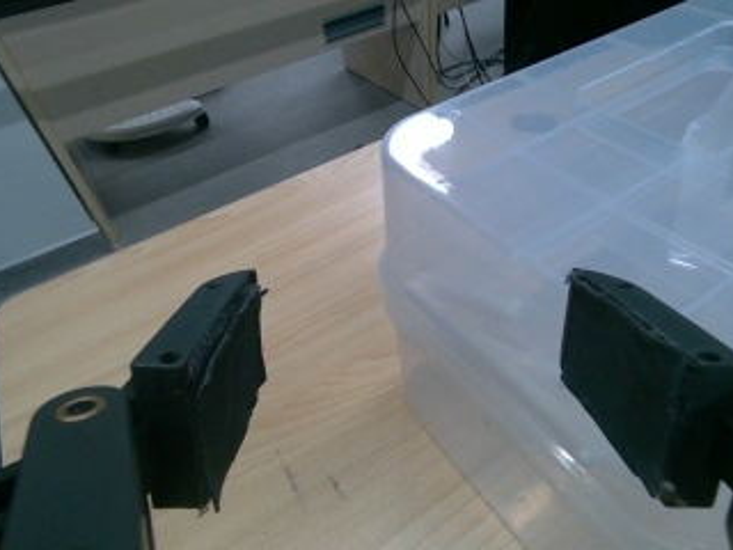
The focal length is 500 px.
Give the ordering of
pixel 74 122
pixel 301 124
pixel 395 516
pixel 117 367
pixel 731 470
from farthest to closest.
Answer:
pixel 301 124, pixel 74 122, pixel 117 367, pixel 395 516, pixel 731 470

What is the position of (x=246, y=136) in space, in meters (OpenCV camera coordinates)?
(-0.436, -0.503, 1.799)

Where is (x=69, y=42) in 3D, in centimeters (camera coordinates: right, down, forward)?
(-68.1, -53.4, 112.6)

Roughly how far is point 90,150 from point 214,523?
1.909 m

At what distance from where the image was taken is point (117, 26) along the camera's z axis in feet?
3.810

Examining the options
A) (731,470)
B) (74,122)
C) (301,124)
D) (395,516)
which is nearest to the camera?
(731,470)

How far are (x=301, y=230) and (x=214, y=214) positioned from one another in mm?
94

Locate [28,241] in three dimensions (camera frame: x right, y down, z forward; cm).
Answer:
(-88.8, -8.7, 129.2)

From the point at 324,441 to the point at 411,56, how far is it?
163.8 centimetres

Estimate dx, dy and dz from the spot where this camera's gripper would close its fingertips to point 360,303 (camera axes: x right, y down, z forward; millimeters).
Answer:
(-13, 15, 268)

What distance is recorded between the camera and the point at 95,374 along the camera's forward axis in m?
0.354

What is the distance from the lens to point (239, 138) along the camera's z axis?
5.859 feet

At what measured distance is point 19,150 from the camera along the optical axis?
1.160 m

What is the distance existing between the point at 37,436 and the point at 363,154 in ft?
1.620

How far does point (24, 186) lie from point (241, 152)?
692 millimetres

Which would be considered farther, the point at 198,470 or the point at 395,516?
the point at 395,516

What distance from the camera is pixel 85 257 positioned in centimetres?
135.2

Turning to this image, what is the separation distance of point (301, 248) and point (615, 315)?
1.189 ft

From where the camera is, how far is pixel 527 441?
0.191 m

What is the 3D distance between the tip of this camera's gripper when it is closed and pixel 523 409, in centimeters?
10.3

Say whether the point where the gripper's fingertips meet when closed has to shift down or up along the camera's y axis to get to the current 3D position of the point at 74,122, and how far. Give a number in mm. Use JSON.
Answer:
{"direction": "up", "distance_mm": 386}

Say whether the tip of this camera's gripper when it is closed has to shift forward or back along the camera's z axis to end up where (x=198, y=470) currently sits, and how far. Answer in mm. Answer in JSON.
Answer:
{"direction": "back", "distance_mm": 42}

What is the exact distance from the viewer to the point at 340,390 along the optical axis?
0.329 m

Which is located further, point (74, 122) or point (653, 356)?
point (74, 122)

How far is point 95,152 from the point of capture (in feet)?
5.951

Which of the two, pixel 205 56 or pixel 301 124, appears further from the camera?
pixel 301 124

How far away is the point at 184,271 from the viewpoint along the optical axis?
0.423 m
